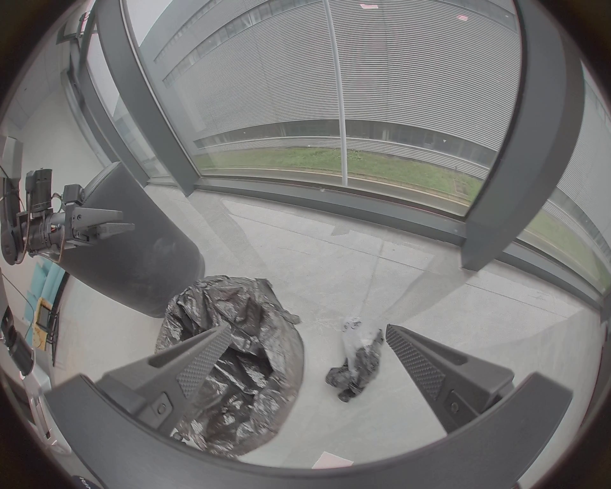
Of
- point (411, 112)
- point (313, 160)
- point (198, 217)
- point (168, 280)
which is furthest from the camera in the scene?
point (198, 217)

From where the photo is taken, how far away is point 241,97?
42.4 centimetres

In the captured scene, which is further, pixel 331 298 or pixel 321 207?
pixel 321 207

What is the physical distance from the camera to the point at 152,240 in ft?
1.049

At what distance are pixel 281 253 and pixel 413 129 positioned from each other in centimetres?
51.6

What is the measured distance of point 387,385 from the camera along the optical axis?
0.277m

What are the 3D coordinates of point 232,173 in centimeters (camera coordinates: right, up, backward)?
(-38.5, 37.8, -79.0)

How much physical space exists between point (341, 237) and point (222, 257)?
1.402ft

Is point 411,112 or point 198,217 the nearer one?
point 411,112

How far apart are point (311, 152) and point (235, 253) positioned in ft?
1.454

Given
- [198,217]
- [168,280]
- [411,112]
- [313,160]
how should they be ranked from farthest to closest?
[198,217] → [313,160] → [168,280] → [411,112]

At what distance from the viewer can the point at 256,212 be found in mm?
676

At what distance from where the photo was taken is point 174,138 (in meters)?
0.686

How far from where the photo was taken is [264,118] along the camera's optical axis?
1.532 ft

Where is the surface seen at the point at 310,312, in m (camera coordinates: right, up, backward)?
(0.014, -0.171, -0.412)

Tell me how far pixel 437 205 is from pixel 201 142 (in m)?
1.066

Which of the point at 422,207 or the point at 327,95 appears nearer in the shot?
the point at 327,95

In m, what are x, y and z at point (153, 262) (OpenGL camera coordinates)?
(-0.381, -0.041, -0.325)

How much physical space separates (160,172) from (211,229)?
4.692ft

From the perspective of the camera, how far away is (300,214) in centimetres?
61.8

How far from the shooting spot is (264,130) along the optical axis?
51.2 cm

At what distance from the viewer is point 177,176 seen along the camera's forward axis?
80.6cm

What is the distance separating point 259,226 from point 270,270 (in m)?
0.206
